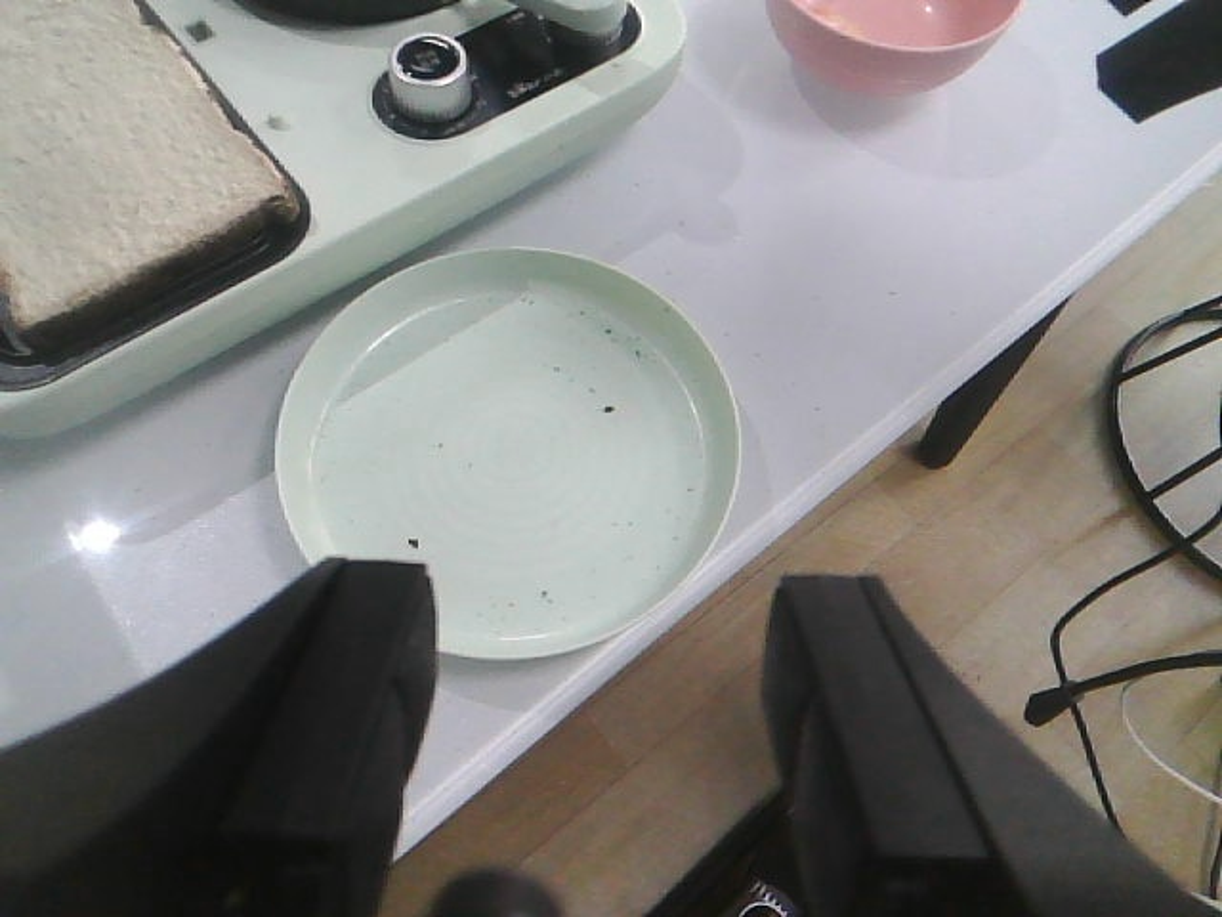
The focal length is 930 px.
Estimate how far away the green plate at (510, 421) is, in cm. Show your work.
Physical span ≈ 18.1 cm
Edge pixels: (331, 325), (692, 567)
Span in pixels = √((692 - 331)² + (567 - 325)²) = 435 px
Depth = focal length · physical span / span in pixels = 930 · 18.1 / 435 = 38.7 cm
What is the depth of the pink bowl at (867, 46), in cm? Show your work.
Physical span ≈ 9.7 cm
Edge pixels: (785, 47), (990, 47)
Span in pixels = 990 - 785 = 205 px
Depth = focal length · physical span / span in pixels = 930 · 9.7 / 205 = 44.0 cm
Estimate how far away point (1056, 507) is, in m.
1.278
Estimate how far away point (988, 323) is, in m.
0.445
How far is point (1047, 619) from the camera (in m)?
1.201
